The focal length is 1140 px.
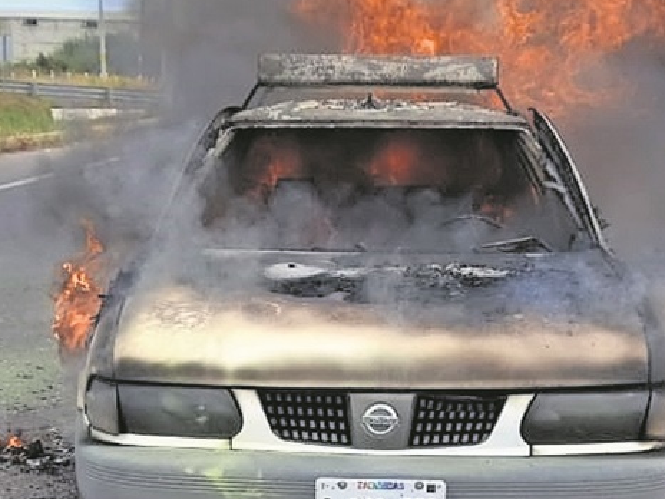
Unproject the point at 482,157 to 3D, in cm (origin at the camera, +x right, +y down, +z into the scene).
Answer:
(55, -34, 432)

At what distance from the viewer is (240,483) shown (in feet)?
9.17

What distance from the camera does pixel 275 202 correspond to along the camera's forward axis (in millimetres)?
4095

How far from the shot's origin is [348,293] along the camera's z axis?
10.5 ft

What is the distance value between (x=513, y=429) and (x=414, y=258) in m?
0.86

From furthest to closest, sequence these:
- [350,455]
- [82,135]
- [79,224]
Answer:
[82,135] > [79,224] > [350,455]

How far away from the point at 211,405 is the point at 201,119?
12.8ft

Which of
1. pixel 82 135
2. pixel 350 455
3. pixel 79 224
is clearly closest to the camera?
pixel 350 455

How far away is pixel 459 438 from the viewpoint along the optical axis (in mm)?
2893

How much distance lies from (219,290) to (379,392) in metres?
0.61

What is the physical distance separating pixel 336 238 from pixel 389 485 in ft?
4.13

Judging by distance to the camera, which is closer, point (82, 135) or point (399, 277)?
point (399, 277)

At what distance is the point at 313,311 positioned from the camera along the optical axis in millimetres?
3047

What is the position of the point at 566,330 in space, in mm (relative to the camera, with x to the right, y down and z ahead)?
(609, 213, 3046)

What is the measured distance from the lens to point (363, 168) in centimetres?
426

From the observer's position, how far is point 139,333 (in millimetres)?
3001

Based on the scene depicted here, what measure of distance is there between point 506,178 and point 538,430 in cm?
156

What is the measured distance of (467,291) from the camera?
3.25 meters

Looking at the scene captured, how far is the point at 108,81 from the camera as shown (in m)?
8.89

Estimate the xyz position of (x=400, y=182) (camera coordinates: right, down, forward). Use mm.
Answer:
(248, -245, 4284)

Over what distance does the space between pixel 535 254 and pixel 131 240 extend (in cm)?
168

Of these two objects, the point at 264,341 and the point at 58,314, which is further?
the point at 58,314

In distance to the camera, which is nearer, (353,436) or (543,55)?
(353,436)
